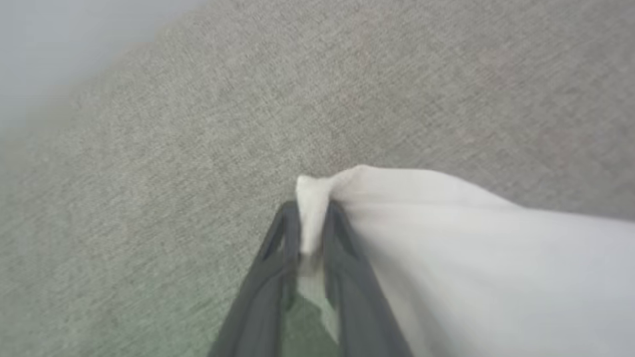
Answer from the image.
closer to viewer the point at (355,271) vs the point at (228,167) ... the point at (355,271)
depth reading for the point at (347,68) ... 12 cm
the point at (228,167) / the point at (355,271) distance ... 6 cm
the point at (103,218) z distance from camera ... 12 cm
range delta the point at (34,40) minus the point at (336,22) ... 13 cm
the point at (31,50) observed depth ... 27 cm
